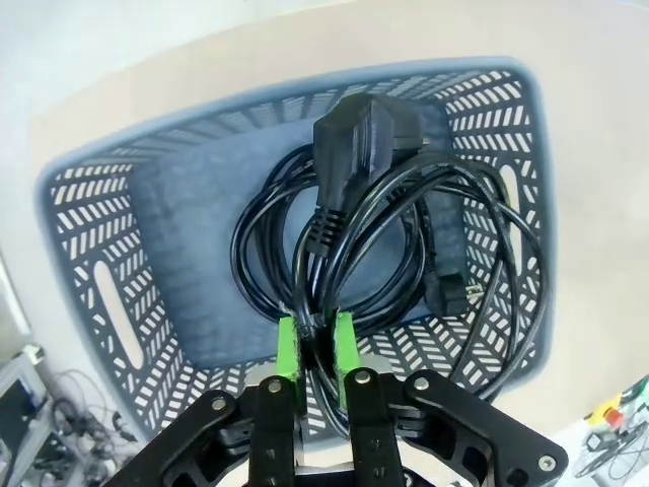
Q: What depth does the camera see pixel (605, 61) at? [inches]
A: 11.8 inches
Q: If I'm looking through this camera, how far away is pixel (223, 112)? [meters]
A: 0.174 meters
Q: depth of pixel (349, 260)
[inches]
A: 5.4 inches
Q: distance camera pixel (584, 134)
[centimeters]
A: 32.0 centimeters
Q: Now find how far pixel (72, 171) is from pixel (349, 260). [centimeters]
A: 18.2 centimeters
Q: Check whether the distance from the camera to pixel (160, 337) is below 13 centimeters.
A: nope
